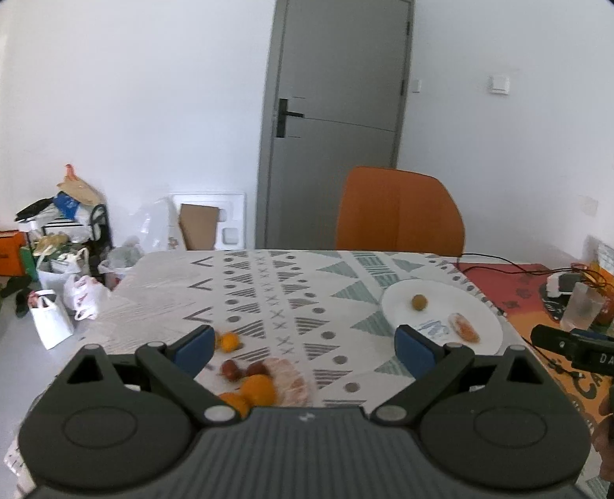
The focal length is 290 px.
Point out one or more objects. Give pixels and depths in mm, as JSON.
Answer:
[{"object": "loose fruit", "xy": [256, 383], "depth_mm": 273}, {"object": "counter", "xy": [160, 295], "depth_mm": 433}]

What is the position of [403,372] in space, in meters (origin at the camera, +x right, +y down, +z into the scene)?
(0.125, 0.158, 0.339)

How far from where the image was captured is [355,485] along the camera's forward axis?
0.123ft

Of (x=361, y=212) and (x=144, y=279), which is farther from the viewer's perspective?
(x=361, y=212)

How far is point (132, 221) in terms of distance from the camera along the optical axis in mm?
1545

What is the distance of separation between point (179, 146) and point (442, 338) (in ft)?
5.517

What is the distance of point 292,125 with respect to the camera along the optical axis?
5.344ft

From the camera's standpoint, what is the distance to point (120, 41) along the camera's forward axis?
1.172 m

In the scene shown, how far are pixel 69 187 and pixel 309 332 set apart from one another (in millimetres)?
1829

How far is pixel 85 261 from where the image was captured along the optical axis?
51.89 inches

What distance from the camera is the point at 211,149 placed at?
1.605 metres

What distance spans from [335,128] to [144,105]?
1181 mm

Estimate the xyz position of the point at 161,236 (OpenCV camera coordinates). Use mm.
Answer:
(-824, -79, 1522)

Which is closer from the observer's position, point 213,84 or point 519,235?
point 519,235

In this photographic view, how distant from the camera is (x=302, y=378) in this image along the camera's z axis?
30.1cm

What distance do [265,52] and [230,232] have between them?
113.8 centimetres

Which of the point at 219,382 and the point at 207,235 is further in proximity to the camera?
the point at 207,235

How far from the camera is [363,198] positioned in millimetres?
864
